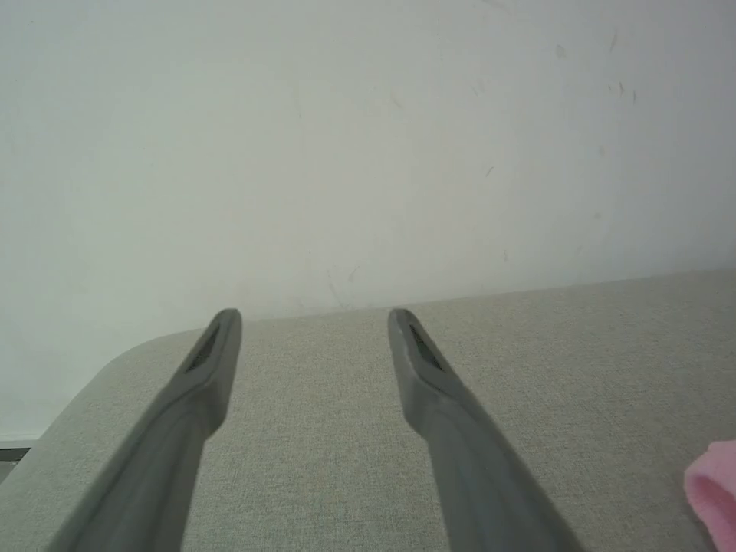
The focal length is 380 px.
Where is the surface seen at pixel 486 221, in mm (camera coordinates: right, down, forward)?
(167, -77, 559)

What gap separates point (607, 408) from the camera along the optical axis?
0.853 feet

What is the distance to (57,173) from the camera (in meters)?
0.478

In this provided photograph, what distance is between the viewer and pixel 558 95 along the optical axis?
0.493 meters

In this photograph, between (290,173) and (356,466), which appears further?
(290,173)

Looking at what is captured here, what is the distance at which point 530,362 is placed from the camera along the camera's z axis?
1.038 ft

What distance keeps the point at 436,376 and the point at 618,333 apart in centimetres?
33.4

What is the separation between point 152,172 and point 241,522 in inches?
18.22

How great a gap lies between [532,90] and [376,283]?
0.324 metres

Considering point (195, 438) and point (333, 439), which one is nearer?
point (195, 438)

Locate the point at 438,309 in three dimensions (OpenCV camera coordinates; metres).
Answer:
(0.079, 0.039, 0.439)

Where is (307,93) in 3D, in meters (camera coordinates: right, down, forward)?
(-0.077, -0.228, 0.470)

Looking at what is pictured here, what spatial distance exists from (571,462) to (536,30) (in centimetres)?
46.9

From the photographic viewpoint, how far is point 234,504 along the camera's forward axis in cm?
21.9

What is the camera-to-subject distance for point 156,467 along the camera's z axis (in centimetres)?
6.0

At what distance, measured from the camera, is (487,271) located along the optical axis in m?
0.592

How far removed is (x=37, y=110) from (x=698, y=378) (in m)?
0.743

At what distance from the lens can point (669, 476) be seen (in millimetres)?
210

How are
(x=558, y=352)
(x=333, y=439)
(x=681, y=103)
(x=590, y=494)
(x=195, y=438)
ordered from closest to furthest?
(x=195, y=438) → (x=590, y=494) → (x=333, y=439) → (x=558, y=352) → (x=681, y=103)

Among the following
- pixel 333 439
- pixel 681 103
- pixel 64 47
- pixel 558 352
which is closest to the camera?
pixel 333 439

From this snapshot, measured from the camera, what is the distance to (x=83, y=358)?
0.622 meters

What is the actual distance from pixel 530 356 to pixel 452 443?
285 millimetres

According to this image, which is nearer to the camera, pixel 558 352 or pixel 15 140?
pixel 558 352
